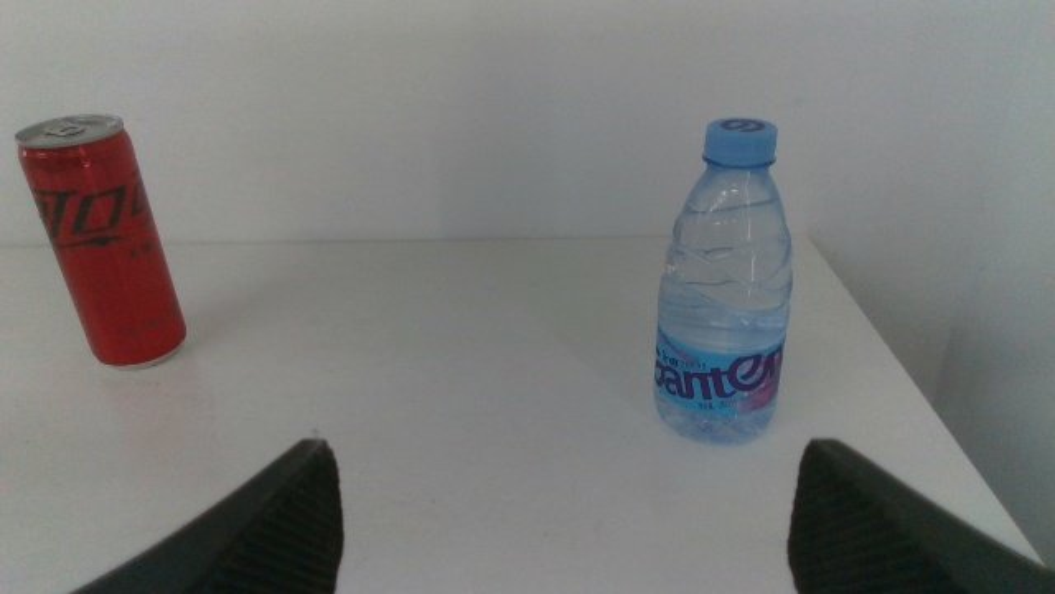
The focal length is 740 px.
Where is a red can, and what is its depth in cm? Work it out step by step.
Location: (75, 149)
Opposite edges: (64, 117), (147, 366)
Size in pixels = sqrt((147 - 64)**2 + (366 - 117)**2) = 262 px
Physical size ~ 15.6 cm
Distance = focal length * physical size / size in pixels = 740 * 15.6 / 262 = 44.1 cm
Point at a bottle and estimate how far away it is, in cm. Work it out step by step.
Location: (727, 274)
Opposite edges: (711, 441), (741, 119)
Size in pixels = sqrt((741 - 711)**2 + (441 - 119)**2) = 323 px
Physical size ~ 16.5 cm
Distance = focal length * physical size / size in pixels = 740 * 16.5 / 323 = 37.8 cm
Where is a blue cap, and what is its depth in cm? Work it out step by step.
Location: (742, 139)
Opposite edges: (704, 142), (775, 142)
Size in pixels = 775 - 704 = 71 px
Physical size ~ 3.1 cm
Distance = focal length * physical size / size in pixels = 740 * 3.1 / 71 = 32.3 cm
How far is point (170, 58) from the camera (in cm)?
57.6
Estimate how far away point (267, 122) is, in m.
0.599
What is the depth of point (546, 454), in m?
0.395
